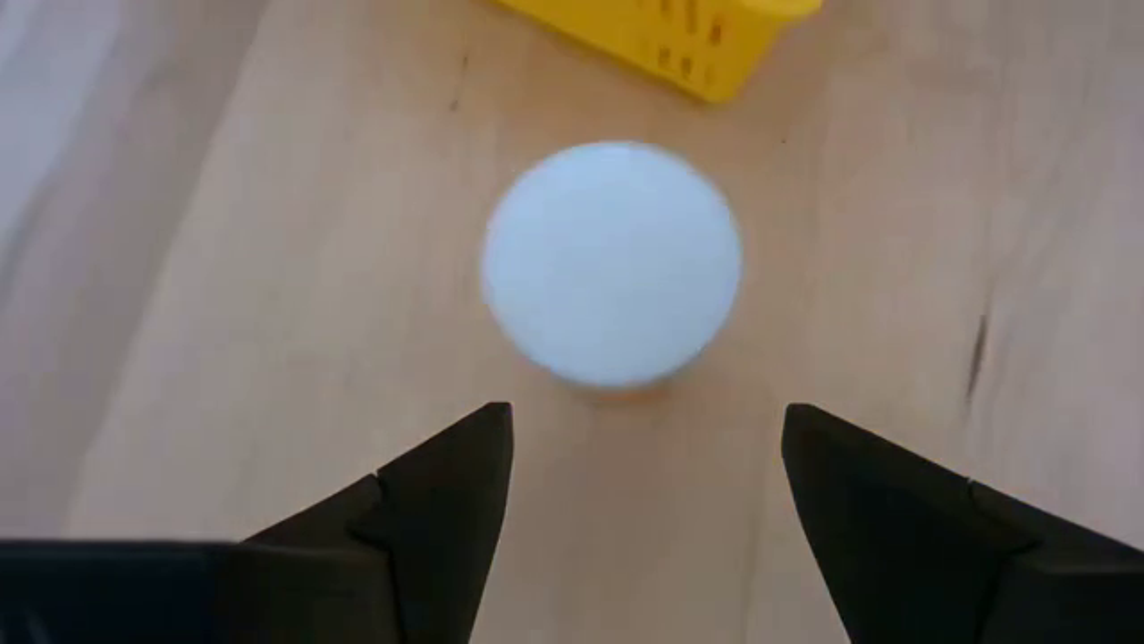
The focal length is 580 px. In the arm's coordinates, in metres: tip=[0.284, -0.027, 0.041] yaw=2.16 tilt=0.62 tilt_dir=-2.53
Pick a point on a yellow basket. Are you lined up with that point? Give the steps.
Yellow basket: pixel (698, 42)
Going straight down, the gripper lands at: (618, 445)
Gap right in the picture ≈ 0.020 m
Gap up in the picture ≈ 0.098 m
Picture right, in the arm's axes = (cos(yaw), sin(yaw)) = (cos(2.16), sin(2.16)) = (-0.556, 0.831)
Picture up, in the arm's axes = (-sin(yaw), cos(yaw)) = (-0.831, -0.556)
Move = gap right × picture right + gap up × picture up = 0.020 × (-0.556, 0.831) + 0.098 × (-0.831, -0.556) = (-0.093, -0.038) m
New position = tip + move = (0.284, -0.027) + (-0.093, -0.038) = (0.191, -0.065) m
Length of the move = √((-0.093)² + (-0.038)²) = 0.100 m
Lined up (within 0.02 m)? 0.100 ≥ 0.02, so no
